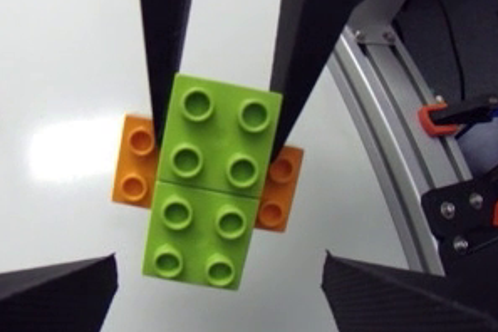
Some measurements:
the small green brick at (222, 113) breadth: 3.0 cm
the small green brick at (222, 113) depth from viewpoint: 10.7 cm
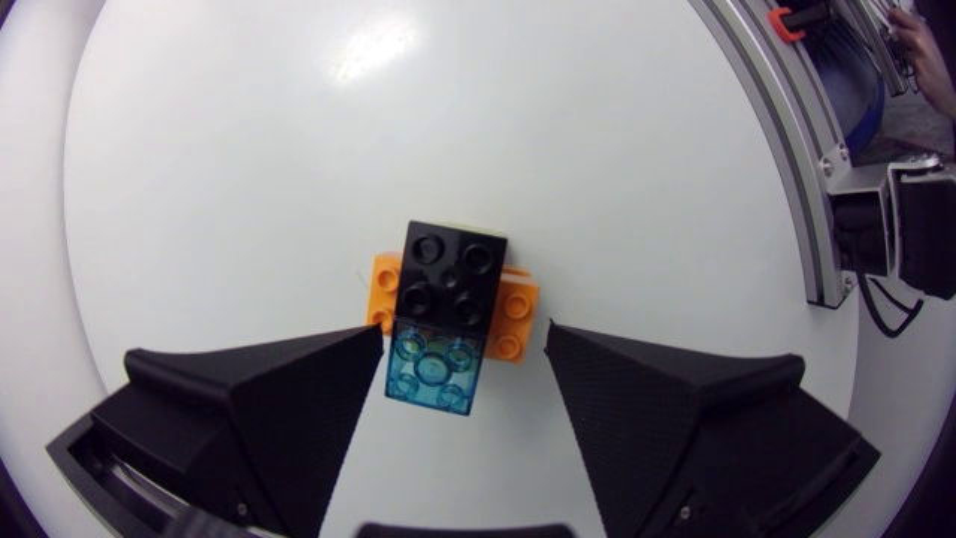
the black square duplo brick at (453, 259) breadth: 3.1 cm
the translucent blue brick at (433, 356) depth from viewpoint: 10.7 cm
